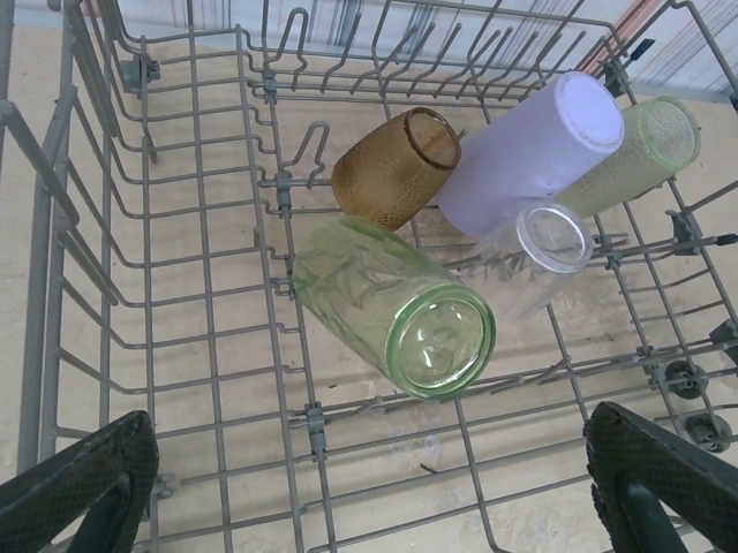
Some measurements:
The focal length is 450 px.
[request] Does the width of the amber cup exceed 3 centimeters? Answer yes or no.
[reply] Yes
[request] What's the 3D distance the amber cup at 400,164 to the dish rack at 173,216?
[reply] ~19.6 centimeters
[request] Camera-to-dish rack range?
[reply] ~37.1 centimeters
